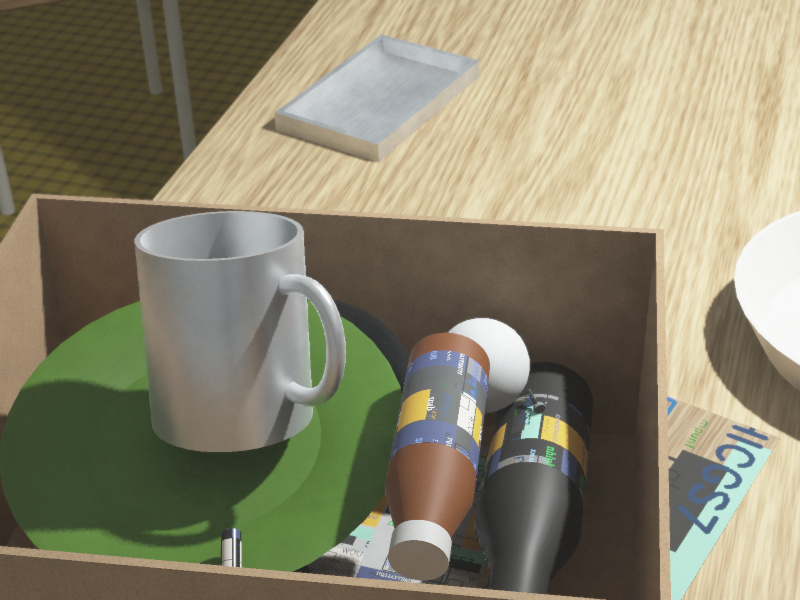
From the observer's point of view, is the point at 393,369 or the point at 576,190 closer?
the point at 393,369

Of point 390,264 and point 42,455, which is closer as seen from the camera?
point 42,455

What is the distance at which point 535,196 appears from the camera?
119.8cm

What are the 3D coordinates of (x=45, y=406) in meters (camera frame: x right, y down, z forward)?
(-0.204, 0.061, 0.808)

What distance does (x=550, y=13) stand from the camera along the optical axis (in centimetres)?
147.5

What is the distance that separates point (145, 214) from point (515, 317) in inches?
9.65

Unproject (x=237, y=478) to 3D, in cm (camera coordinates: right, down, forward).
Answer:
(-9.0, 9.9, 77.8)

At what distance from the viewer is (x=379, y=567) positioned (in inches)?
32.82

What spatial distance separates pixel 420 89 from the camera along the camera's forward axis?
134.5 centimetres

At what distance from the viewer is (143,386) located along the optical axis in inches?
32.62

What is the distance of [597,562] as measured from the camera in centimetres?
86.2

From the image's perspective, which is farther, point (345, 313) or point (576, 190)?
point (576, 190)

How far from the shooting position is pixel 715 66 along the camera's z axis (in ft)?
4.508

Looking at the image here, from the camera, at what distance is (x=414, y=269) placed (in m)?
0.891

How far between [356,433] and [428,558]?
12.3cm

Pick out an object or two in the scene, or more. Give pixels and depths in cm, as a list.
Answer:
- tray (377, 97): 133.5 cm
- bottle (435, 451): 71.1 cm

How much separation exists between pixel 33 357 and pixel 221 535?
25.2cm

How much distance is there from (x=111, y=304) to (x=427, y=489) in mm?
334
